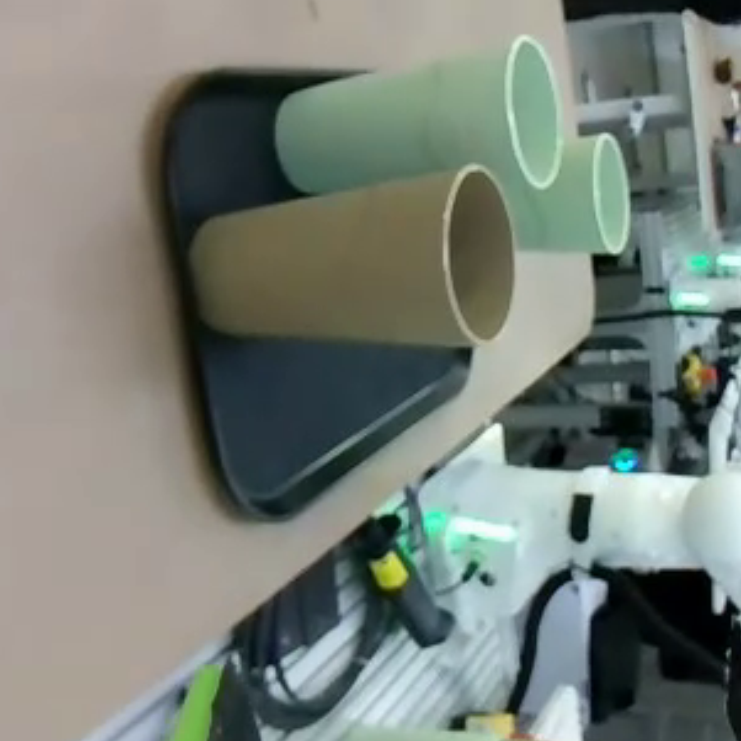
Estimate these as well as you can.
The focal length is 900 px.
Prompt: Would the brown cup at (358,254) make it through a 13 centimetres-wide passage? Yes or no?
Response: Yes

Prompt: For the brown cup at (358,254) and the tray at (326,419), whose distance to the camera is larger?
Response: The tray, by depth.

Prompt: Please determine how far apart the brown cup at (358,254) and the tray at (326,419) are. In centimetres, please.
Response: Around 20.3 centimetres, point to point.

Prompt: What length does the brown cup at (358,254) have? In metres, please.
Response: 0.166 metres, roughly.

